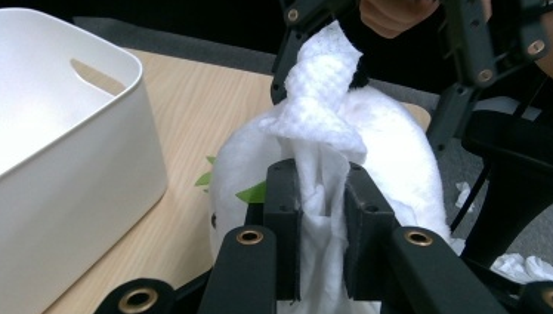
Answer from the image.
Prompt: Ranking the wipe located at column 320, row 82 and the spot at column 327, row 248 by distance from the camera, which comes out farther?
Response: My answer is the wipe located at column 320, row 82.

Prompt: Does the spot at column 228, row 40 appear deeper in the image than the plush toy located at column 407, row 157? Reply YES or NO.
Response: YES

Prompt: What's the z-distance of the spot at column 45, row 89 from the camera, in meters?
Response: It's roughly 0.348 m from the lens.

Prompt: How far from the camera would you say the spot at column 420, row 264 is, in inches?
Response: Approximately 2.4 in.

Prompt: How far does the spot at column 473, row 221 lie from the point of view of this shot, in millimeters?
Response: It's roughly 1146 mm from the lens.

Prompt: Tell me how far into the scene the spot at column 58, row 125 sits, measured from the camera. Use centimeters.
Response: The camera is 37.1 cm from the spot at column 58, row 125.

